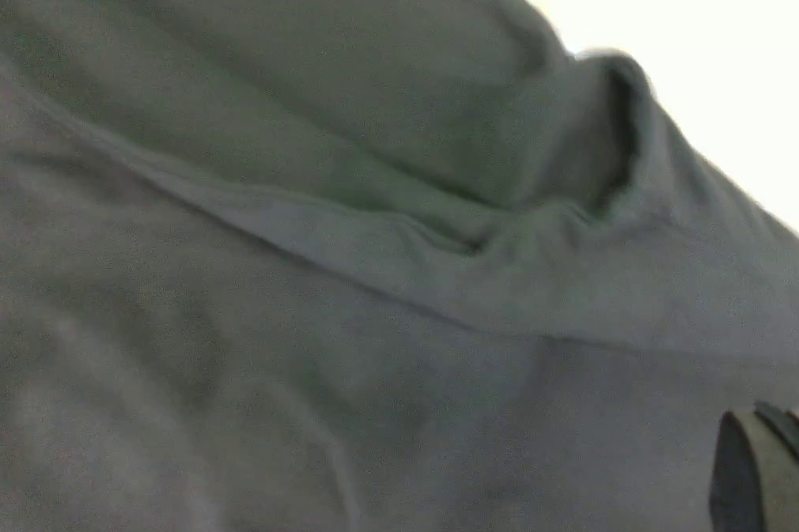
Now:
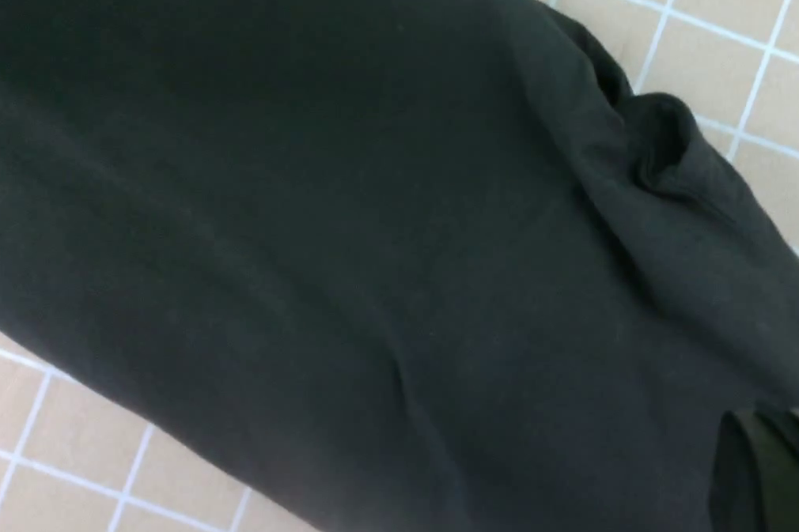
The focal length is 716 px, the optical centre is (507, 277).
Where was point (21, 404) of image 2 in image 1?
out of view
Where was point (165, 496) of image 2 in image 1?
out of view
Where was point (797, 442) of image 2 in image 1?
on the gripper
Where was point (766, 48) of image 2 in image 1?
out of view
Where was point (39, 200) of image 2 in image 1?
out of view
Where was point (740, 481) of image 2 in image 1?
on the gripper
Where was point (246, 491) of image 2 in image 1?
out of view
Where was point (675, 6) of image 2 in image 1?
out of view
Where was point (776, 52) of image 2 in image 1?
out of view
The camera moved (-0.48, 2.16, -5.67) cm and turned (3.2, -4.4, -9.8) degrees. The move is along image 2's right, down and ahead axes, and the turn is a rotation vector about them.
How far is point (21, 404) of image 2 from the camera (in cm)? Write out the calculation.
Match in image 1: out of view, so can't triangulate
Depth ≈ 30.0 cm
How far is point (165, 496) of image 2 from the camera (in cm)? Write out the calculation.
Match in image 1: out of view, so can't triangulate
Depth ≈ 30.0 cm
